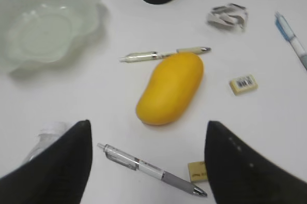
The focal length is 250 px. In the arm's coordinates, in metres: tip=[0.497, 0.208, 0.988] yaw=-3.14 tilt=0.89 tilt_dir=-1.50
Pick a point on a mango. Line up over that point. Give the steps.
Mango: at (171, 88)
Going straight down, the gripper lands at: (159, 188)
Error right in the picture ≈ 0.019 m
Error up in the picture ≈ 0.112 m
Picture right, in the arm's axes = (cos(yaw), sin(yaw)) = (cos(-3.14), sin(-3.14)) = (-1.000, -0.002)
Picture up, in the arm's axes = (-sin(yaw), cos(yaw)) = (0.002, -1.000)
Move = error right · picture right + error up · picture up = 0.019 · (-1.000, -0.002) + 0.112 · (0.002, -1.000) = (-0.019, -0.112) m
Target = tip + move = (0.497, 0.208) + (-0.019, -0.112) = (0.478, 0.096) m
Distance to move = √((-0.019)² + (-0.112)²) = 0.114 m
Lined up to begin with (within 0.02 m)? 0.114 ≥ 0.02, so no
